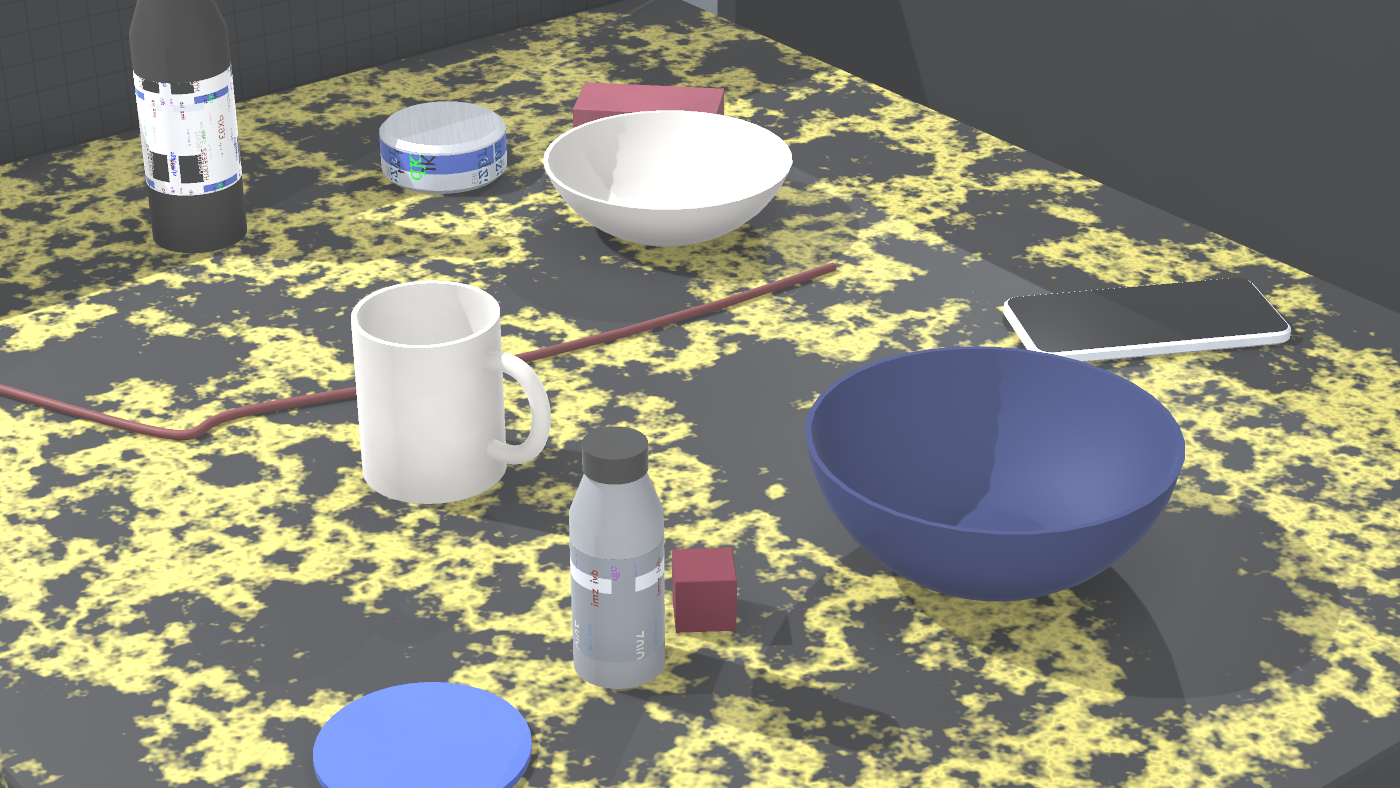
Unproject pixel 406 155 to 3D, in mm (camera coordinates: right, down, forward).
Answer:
(-194, -158, 1626)

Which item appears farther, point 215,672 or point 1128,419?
point 1128,419

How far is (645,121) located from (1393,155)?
19.04 inches

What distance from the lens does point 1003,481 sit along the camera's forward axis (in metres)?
1.289

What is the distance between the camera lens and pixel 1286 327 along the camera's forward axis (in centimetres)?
145.0

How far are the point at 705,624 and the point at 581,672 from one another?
69mm

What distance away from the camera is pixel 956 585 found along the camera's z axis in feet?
3.835

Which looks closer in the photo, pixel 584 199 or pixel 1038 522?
pixel 1038 522

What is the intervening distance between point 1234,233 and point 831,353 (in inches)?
14.93

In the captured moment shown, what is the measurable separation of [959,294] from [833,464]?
0.291 m

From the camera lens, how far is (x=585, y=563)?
1118 millimetres

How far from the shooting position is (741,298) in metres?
1.493

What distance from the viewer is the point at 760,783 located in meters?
1.084

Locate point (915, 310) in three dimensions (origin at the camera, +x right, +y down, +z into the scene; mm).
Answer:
(131, -51, 1487)

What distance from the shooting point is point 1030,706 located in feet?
3.719

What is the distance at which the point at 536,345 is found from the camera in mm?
1448

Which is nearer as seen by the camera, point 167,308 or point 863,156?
point 167,308

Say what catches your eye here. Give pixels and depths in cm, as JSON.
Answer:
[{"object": "bowl", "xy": [993, 467], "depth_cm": 129.3}, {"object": "mug", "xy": [437, 392], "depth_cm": 126.0}]
